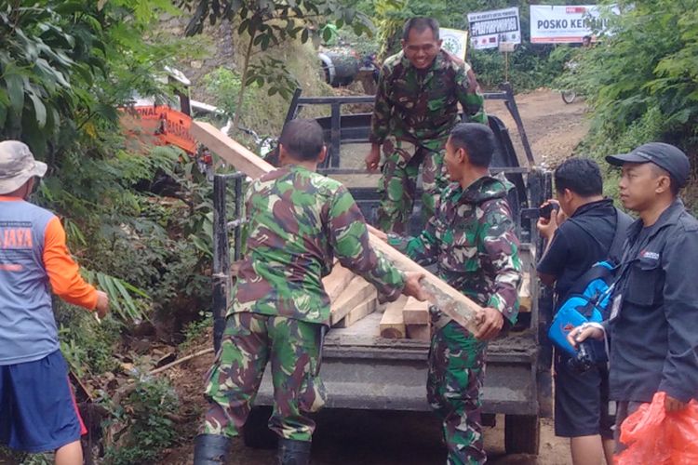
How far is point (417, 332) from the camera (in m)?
5.012
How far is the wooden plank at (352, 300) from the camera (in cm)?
550.0
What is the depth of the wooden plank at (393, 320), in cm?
502.7
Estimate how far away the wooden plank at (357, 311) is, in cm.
548.4
